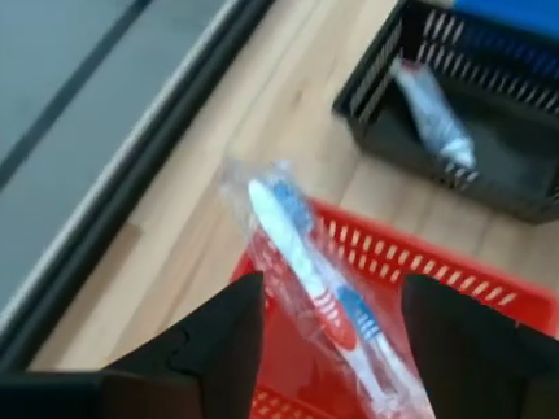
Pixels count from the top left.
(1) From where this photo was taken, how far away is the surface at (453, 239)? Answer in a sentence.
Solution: Looking through the camera, the surface at (453, 239) is about 26 centimeters away.
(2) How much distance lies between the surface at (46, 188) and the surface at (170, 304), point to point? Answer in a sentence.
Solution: Measured in 3D, the distance from the surface at (46, 188) to the surface at (170, 304) is 94 centimeters.
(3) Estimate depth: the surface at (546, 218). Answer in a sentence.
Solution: The surface at (546, 218) has a depth from the camera of 24 centimeters.
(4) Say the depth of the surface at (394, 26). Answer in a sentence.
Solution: The distance from the camera to the surface at (394, 26) is 27 centimeters.
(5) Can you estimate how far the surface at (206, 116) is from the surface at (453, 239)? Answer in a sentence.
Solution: Measured in 3D, the distance from the surface at (453, 239) to the surface at (206, 116) is 20 centimeters.
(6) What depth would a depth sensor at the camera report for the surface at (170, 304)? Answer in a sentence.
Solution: Along the camera's viewing axis, the surface at (170, 304) is 27 centimeters out.
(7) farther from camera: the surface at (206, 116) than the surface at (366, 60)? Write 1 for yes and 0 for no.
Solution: 1
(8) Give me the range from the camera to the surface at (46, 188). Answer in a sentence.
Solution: Along the camera's viewing axis, the surface at (46, 188) is 105 centimeters out.
